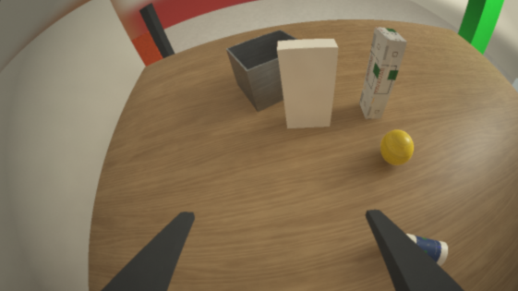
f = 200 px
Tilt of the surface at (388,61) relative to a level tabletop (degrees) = 90
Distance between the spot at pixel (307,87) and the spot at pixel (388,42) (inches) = 6.3
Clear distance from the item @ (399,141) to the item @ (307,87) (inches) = 4.4
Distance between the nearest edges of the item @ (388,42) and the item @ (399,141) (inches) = 2.7
